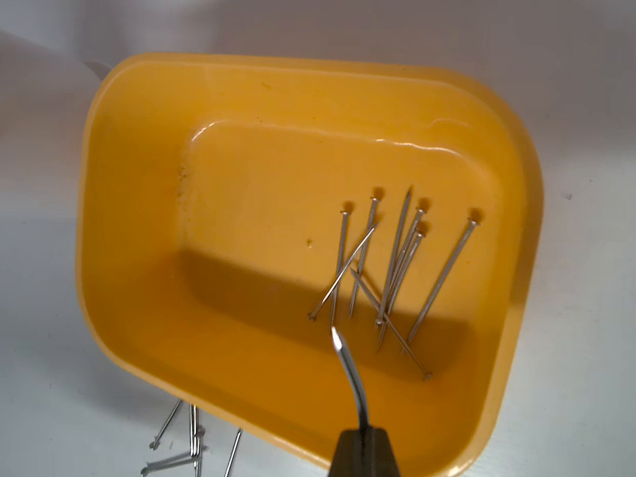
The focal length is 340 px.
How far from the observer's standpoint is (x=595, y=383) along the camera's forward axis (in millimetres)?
156

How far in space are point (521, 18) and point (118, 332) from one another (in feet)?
0.93

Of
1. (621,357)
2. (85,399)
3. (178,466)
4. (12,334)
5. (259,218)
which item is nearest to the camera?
(621,357)

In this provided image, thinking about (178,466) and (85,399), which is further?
(85,399)

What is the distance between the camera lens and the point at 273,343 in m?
0.23

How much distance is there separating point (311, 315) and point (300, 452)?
0.259ft

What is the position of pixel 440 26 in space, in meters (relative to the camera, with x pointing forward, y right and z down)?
(0.187, 0.068, -0.109)

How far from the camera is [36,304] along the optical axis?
365mm

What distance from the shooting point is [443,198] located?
18.5 centimetres

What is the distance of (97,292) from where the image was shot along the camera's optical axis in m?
0.22

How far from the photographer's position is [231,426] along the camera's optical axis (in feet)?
0.87

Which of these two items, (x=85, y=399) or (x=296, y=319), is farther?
(x=85, y=399)

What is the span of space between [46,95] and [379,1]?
0.650ft

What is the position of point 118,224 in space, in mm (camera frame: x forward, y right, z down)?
(228, -120, -7)

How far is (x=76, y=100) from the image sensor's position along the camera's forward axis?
236mm

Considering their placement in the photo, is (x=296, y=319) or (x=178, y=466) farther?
(x=178, y=466)

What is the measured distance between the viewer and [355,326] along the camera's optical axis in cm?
21.2

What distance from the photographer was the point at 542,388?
16.7 centimetres

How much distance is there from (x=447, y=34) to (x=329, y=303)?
0.16m

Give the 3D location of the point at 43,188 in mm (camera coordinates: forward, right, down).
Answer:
(233, -164, -27)

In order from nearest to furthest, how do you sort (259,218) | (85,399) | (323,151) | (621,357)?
(621,357) → (323,151) → (259,218) → (85,399)

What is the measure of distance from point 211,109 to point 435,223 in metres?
0.16

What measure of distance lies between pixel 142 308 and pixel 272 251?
3.71 inches
